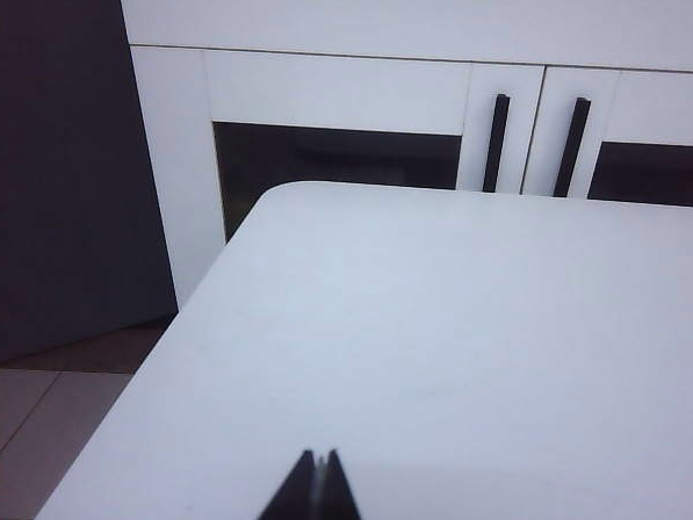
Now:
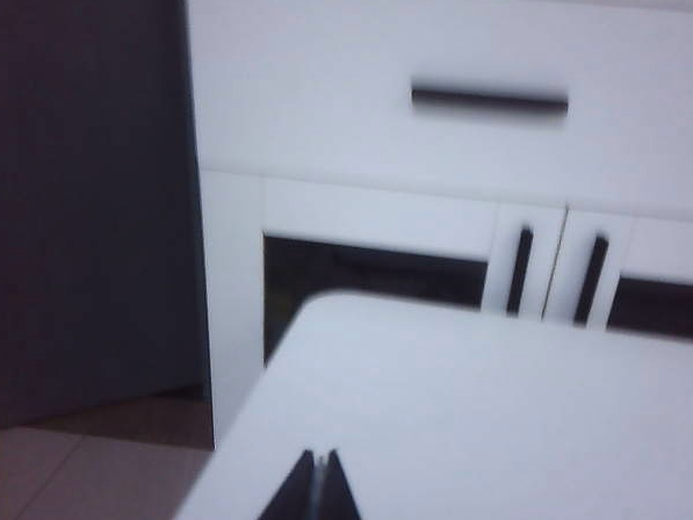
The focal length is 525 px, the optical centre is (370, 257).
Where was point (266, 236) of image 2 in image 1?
[215, 121]
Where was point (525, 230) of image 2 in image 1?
[500, 94]
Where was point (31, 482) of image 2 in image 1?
[10, 419]
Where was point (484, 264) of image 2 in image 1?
[457, 137]
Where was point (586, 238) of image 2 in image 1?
[566, 100]
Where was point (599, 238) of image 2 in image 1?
[580, 99]
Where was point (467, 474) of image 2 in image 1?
[444, 336]
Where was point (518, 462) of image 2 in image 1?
[498, 323]
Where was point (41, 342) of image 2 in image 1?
[1, 279]
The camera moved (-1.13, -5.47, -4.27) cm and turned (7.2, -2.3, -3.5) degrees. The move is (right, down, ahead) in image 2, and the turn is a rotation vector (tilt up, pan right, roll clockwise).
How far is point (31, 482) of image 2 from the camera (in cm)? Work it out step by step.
Same point in image 1: (10, 419)
Lens distortion: small
Without the rotation = (10, 419) rotated by (-7.2, 2.3, 3.5) degrees = (14, 466)
Disparity in x = 14 - 31 = -17 px
Pixels from centre = 14 - 370 = -356 px
Depth = (focal length · move right - pixels from centre · move ahead) / disparity = (525 · (-1.13) - (-356) · (-4.27)) / (-17) = (-593.25 - 1520.12) / (-17) = -2113.37 / (-17) = 124.3 cm
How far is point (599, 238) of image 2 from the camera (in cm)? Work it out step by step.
Same point in image 1: (580, 99)
Lens distortion: small
Without the rotation = (580, 99) rotated by (-7.2, 2.3, 3.5) degrees = (606, 180)
Disparity in y = 180 - 238 = -58 px
Pixels from centre = 180 - 257 = -77 px
Depth = (focal length · move down - pixels from centre · move ahead) / disparity = (525 · (-5.47) - (-77) · (-4.27)) / (-58) = (-2871.75 - 328.79) / (-58) = -3200.54 / (-58) = 55.2 cm
